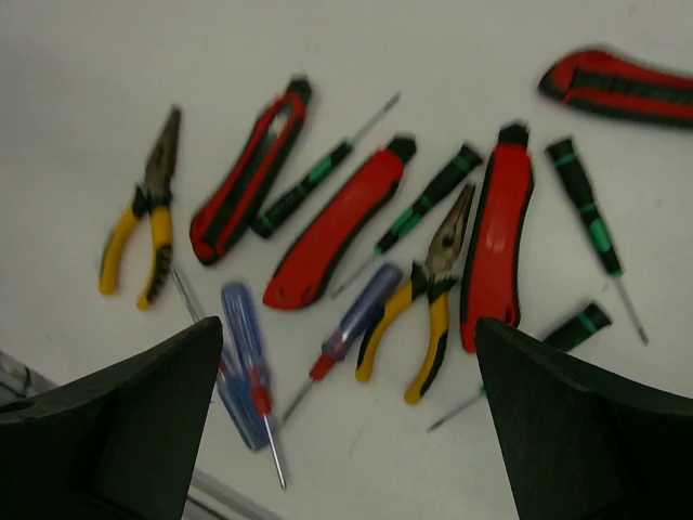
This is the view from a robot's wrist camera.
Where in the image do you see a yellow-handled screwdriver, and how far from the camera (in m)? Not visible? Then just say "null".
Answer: null
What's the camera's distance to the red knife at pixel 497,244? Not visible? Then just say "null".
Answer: 0.279 meters
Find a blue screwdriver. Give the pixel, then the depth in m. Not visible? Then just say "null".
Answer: 357,314, 0.305 meters
